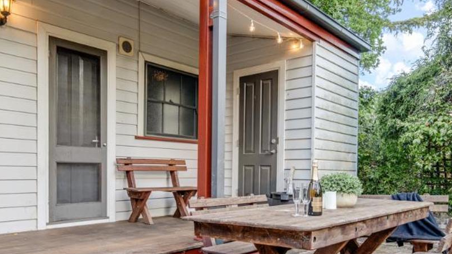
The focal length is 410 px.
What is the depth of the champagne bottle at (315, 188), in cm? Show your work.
Edge pixels: (315, 160), (314, 216)
Actual size ≈ 34.3 cm
Size in pixels = sqrt((315 - 314)^2 + (216 - 160)^2) = 56 px
Distance from the camera = focal length * actual size / size in pixels = 410 * 34.3 / 56 = 251.1 cm
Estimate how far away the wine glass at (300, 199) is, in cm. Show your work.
Edge pixels: (300, 183), (299, 216)
Actual size ≈ 21.2 cm
Size in pixels = sqrt((300 - 299)^2 + (216 - 183)^2) = 33 px
Distance from the camera = focal length * actual size / size in pixels = 410 * 21.2 / 33 = 263.4 cm
